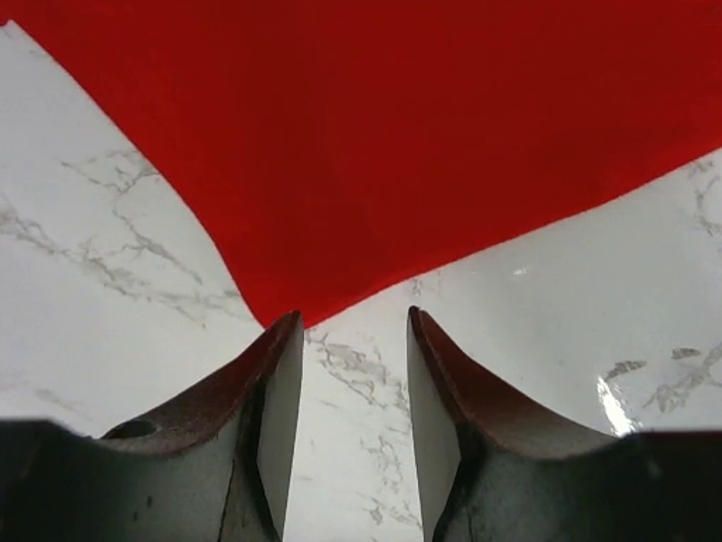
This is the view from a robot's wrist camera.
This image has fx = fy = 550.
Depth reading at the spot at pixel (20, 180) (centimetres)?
18.0 cm.
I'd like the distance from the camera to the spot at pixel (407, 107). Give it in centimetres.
15.2 cm.
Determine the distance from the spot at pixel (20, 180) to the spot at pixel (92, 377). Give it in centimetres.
8.8 cm.
